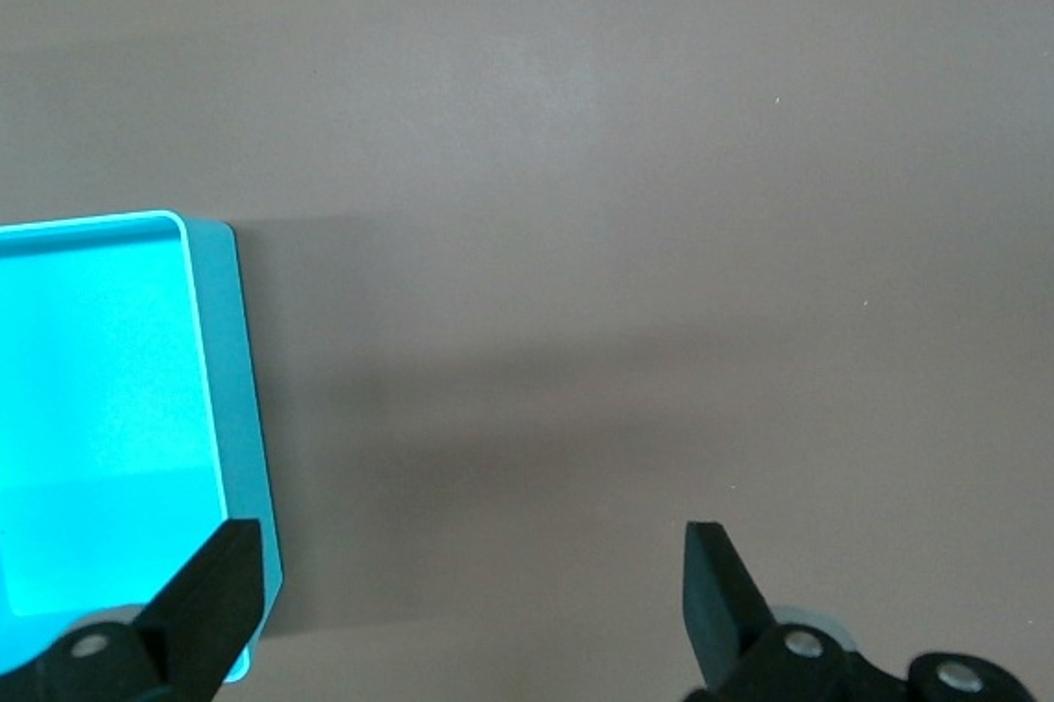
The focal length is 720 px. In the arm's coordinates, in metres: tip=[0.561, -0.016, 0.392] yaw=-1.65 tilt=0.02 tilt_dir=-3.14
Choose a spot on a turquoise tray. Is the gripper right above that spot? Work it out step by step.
Turquoise tray: at (231, 372)
Going straight down, the gripper lands at: (508, 290)
Gap right in the picture ≈ -0.196 m
Gap up in the picture ≈ -0.046 m
Picture right, in the arm's axes = (cos(yaw), sin(yaw)) = (cos(-1.65), sin(-1.65)) = (-0.079, -0.997)
Picture up, in the arm's axes = (-sin(yaw), cos(yaw)) = (0.997, -0.079)
Move = gap right · picture right + gap up · picture up = -0.196 · (-0.079, -0.997) + (-0.046) · (0.997, -0.079) = (-0.030, 0.199) m
Goal = tip + move = (0.561, -0.016) + (-0.030, 0.199) = (0.531, 0.183) m
Length of the move = √((-0.030)² + 0.199²) = 0.201 m
Lined up (within 0.02 m)? 0.201 ≥ 0.02, so no
